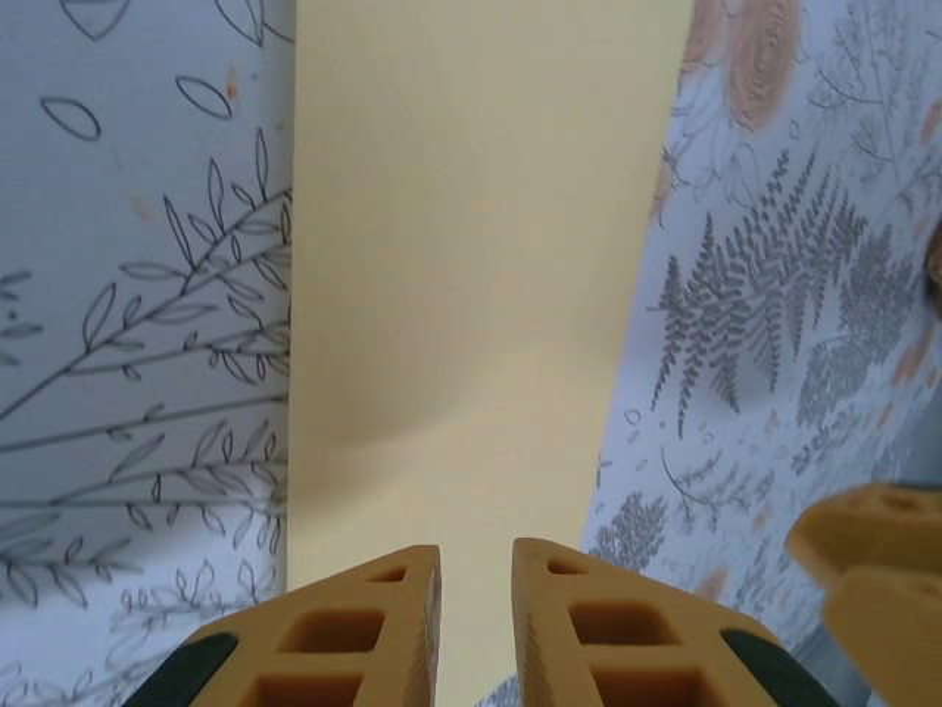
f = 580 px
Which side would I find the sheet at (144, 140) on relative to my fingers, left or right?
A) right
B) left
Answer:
B) left
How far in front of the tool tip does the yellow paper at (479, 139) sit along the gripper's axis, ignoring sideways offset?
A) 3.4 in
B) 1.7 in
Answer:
B) 1.7 in
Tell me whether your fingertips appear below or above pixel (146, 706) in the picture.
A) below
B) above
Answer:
B) above
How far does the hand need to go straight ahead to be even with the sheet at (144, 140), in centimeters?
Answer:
0.8 cm.
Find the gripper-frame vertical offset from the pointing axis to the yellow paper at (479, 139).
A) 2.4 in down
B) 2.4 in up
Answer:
B) 2.4 in up
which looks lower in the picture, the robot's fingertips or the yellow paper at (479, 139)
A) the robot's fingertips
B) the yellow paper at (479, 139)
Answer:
A) the robot's fingertips
